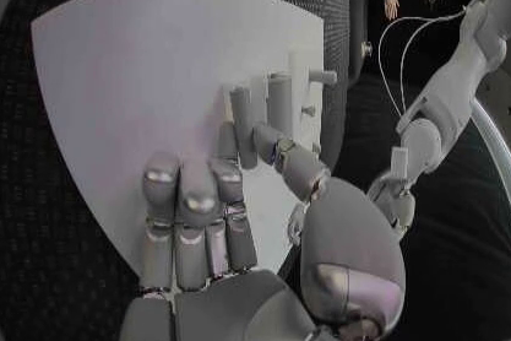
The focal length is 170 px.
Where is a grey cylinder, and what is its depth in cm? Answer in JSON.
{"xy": [280, 103], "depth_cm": 15.3}
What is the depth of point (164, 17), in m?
0.078
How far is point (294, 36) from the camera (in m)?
0.197
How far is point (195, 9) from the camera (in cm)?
9.1
